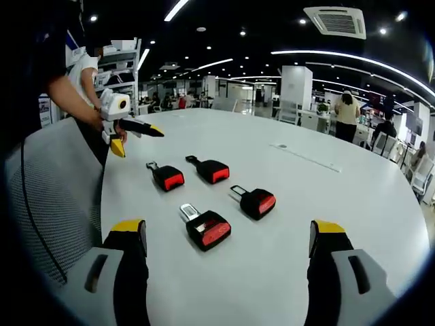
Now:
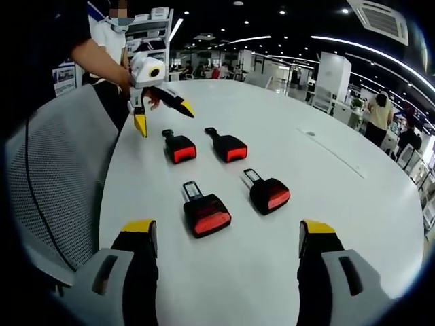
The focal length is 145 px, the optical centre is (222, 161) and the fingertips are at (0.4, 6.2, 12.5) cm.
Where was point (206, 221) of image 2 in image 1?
[210, 233]
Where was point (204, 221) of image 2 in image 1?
[208, 234]
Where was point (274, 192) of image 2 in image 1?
[261, 199]
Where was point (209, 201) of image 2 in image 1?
[208, 216]
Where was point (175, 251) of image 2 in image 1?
[187, 266]
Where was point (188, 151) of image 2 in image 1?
[176, 178]
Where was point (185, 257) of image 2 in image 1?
[198, 269]
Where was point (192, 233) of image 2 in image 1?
[199, 247]
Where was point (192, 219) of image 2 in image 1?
[196, 234]
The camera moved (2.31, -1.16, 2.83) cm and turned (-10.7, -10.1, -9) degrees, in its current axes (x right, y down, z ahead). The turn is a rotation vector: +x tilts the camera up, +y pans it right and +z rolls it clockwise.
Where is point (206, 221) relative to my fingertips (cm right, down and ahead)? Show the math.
Match in image 1: (210, 233)
Lens distortion: small
Without the rotation = (210, 233) rotated by (10.7, 10.1, 9) degrees = (227, 201)
Parallax in x = 227 - 206 = 21 px
Pixels from centre = 227 - 222 = 5 px
Depth = (focal length · move right - pixels from centre · move ahead) / parallax = (145 · 2.31 - 5 · 2.83) / 21 = (334.95 - 14.15) / 21 = 320.8 / 21 = 15.3 cm
Right of the camera ≈ -1.8 cm
Down from the camera ≈ 6.7 cm
Offset = (right, down, depth) - fingertips = (-1.8, 6.7, 15.3) - (0.4, 6.2, 12.5) = (-2.2, 0.5, 2.8) cm
Between the fingers? no
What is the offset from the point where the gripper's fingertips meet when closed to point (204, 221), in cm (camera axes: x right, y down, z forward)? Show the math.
Match in image 1: (208, 234)
Lens distortion: small
Without the rotation = (208, 234) rotated by (10.7, 10.1, 9) degrees = (225, 201)
Parallax in x = 225 - 204 = 21 px
Pixels from centre = 225 - 222 = 3 px
Depth = (focal length · move right - pixels from centre · move ahead) / parallax = (145 · 2.31 - 3 · 2.83) / 21 = (334.95 - 8.49) / 21 = 326.46 / 21 = 15.5 cm
Right of the camera ≈ -2.1 cm
Down from the camera ≈ 6.9 cm
Offset = (right, down, depth) - fingertips = (-2.1, 6.9, 15.5) - (0.4, 6.2, 12.5) = (-2.5, 0.7, 3.0) cm
Between the fingers? no
